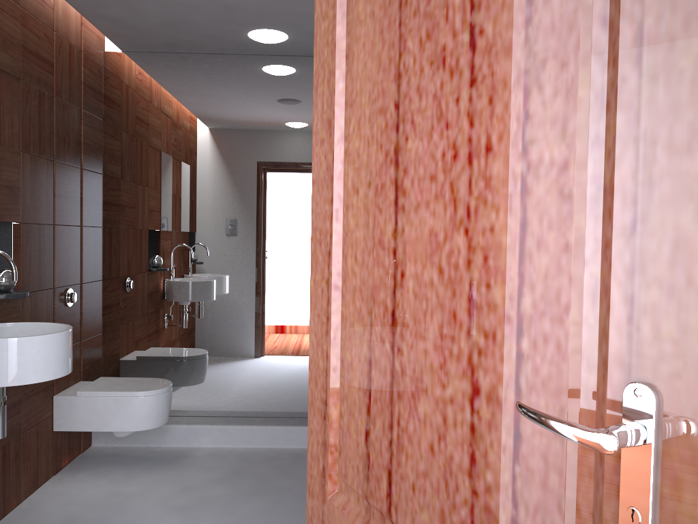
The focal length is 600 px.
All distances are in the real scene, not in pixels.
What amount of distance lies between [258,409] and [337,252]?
9.79 ft

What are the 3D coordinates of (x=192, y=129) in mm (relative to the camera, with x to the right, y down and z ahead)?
(-938, -795, 3623)

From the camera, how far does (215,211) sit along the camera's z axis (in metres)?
3.64

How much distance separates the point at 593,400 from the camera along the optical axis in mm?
487

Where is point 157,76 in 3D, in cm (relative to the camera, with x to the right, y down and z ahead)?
(-114, -110, 361)

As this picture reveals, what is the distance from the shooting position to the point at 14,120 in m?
2.64

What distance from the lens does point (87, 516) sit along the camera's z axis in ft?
8.63

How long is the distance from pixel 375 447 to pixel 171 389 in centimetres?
265

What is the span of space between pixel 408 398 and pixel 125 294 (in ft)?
10.7

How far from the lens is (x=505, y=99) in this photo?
0.57m

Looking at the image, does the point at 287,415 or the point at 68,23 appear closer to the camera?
the point at 68,23

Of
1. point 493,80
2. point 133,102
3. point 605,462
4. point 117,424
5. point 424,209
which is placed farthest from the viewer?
point 133,102

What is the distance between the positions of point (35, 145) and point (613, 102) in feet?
9.58

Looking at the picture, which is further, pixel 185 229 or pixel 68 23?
pixel 185 229

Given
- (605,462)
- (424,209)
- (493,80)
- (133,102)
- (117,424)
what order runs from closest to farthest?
(605,462) < (493,80) < (424,209) < (117,424) < (133,102)

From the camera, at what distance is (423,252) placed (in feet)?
2.29

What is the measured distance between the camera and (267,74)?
3.62 metres

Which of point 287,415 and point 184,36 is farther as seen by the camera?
point 287,415

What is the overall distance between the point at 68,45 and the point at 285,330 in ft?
6.40

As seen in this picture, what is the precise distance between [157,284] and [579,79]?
344cm

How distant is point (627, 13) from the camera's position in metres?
0.45

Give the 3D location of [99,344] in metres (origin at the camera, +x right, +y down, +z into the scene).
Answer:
(-1.49, 0.49, 3.60)

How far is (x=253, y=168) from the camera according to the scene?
3.64 metres
